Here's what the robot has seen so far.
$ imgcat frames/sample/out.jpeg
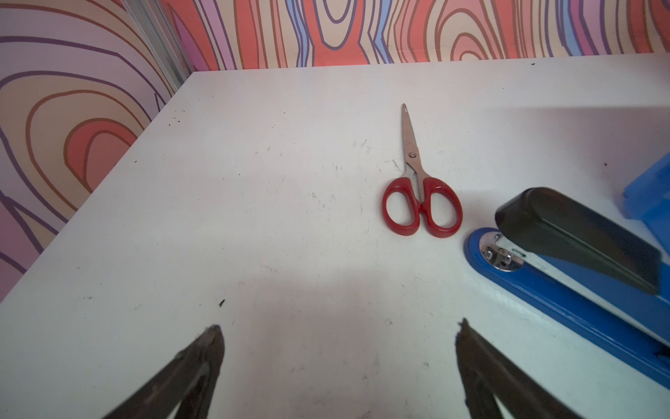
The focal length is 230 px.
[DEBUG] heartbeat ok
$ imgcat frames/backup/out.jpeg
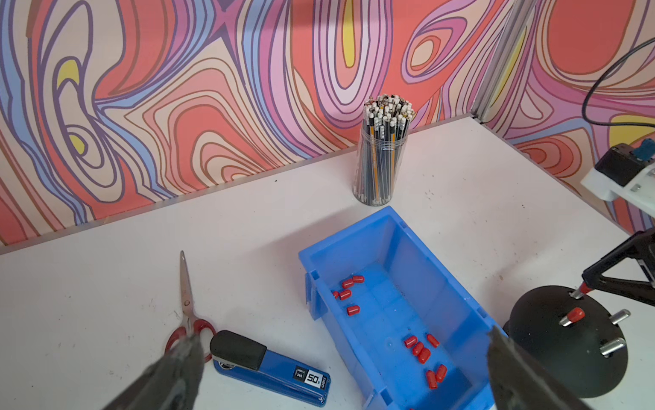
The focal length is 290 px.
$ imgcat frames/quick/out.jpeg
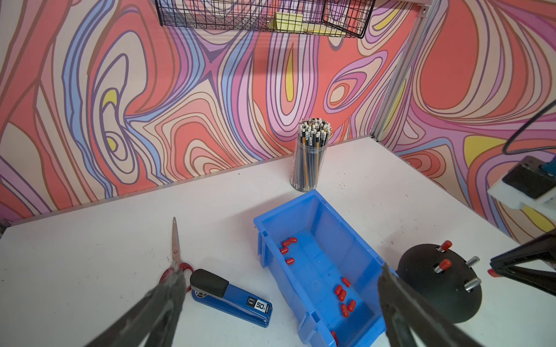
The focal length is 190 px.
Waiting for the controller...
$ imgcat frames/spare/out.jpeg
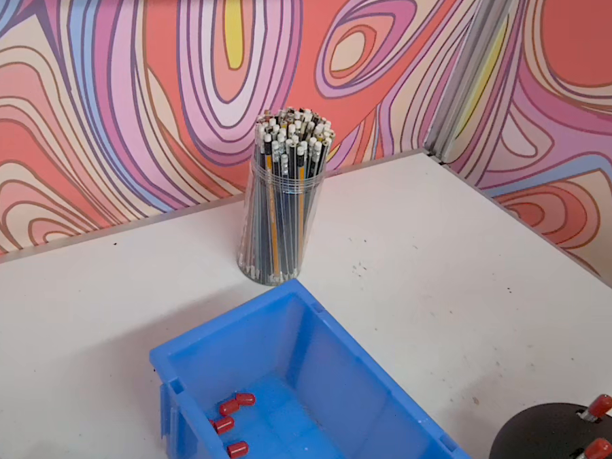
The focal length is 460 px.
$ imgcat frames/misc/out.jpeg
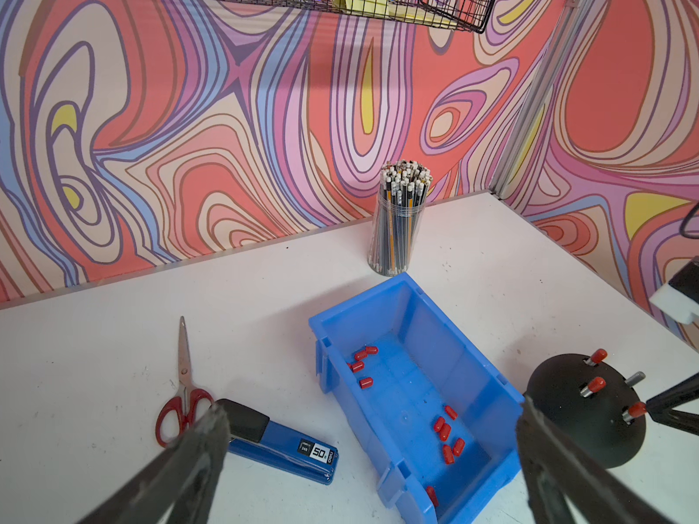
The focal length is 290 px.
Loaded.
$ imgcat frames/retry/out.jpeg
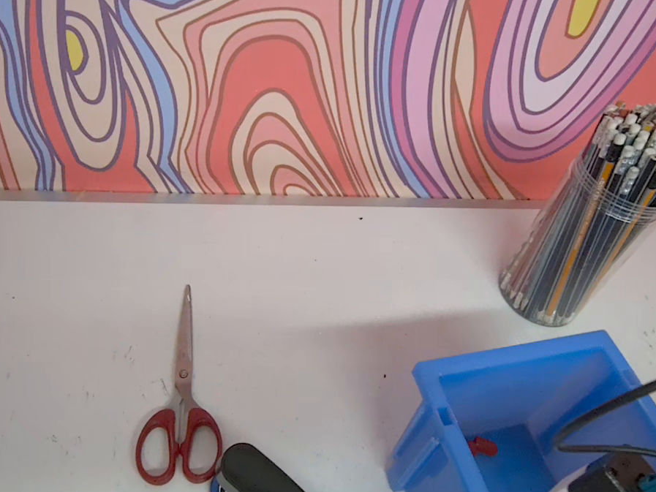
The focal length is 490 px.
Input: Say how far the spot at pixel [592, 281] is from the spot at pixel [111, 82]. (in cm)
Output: 48.1 cm
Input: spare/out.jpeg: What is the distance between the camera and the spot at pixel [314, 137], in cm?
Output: 47.3 cm
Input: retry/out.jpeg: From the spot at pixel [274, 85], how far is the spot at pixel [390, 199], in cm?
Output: 19.2 cm
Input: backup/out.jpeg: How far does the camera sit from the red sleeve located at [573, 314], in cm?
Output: 31.2 cm
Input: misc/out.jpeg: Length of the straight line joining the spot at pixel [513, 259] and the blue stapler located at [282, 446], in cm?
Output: 55.6 cm
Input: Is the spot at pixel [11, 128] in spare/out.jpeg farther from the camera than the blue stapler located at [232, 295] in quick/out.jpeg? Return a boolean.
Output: True
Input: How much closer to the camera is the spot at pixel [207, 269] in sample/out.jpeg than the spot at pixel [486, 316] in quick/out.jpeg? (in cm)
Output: 18.6 cm
